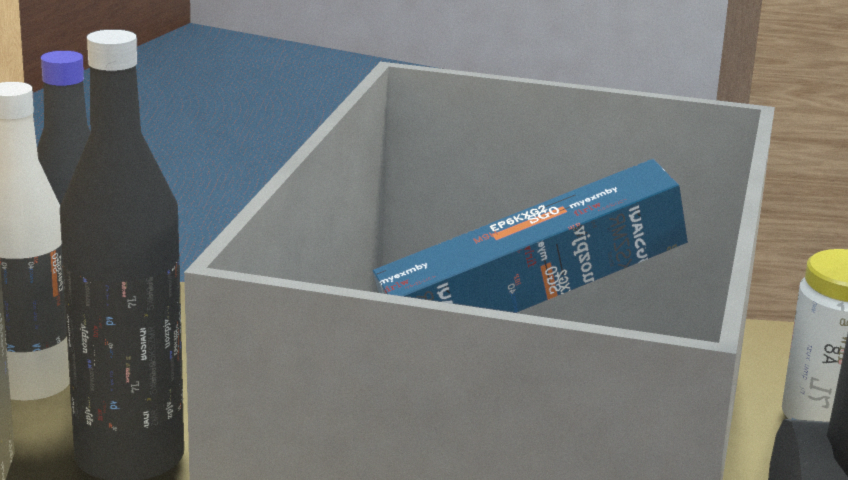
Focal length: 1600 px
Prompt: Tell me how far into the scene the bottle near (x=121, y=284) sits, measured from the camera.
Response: 1021 mm

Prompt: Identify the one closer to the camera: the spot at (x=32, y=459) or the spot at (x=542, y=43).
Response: The spot at (x=32, y=459)

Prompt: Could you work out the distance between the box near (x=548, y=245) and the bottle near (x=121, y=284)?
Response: 274 mm

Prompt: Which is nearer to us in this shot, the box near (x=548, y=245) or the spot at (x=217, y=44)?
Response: The box near (x=548, y=245)

